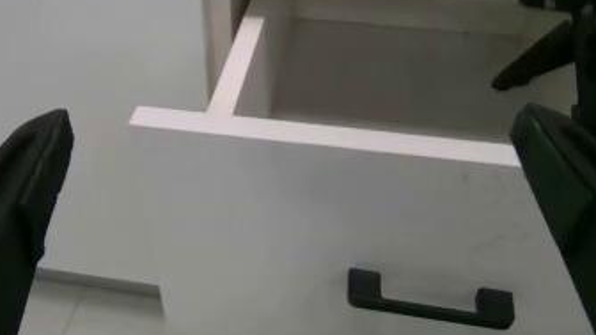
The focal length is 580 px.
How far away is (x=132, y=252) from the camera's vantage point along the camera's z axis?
26.81 inches

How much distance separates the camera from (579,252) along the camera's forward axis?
0.368 feet

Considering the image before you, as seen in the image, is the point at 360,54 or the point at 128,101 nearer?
the point at 128,101

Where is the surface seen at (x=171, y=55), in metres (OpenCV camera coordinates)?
(-0.110, -0.097, 0.499)

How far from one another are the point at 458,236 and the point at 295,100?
29.8cm

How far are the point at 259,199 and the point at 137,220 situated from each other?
13.36 inches

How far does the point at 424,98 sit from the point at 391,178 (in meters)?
0.320

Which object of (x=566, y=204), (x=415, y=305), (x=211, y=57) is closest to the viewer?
(x=566, y=204)

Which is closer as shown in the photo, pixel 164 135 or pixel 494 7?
pixel 164 135

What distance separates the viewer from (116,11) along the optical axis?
0.476 meters

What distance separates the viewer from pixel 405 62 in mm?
662

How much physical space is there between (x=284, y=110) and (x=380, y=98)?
0.341 ft

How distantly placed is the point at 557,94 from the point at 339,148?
0.371 meters

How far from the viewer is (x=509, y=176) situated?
0.314 m

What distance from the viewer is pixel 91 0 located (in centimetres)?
47.3

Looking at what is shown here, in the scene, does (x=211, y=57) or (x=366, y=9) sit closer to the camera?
(x=211, y=57)

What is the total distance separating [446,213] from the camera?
0.337 metres

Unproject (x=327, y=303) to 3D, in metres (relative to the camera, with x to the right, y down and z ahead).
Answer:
(0.019, 0.095, 0.409)

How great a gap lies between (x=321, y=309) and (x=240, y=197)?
116mm

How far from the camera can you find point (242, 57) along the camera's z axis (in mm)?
435

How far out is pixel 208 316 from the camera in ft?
1.438

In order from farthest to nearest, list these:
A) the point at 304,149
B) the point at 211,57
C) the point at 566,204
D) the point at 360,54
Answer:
the point at 360,54
the point at 211,57
the point at 304,149
the point at 566,204

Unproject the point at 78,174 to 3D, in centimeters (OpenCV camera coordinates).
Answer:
(-23.6, 0.8, 61.2)
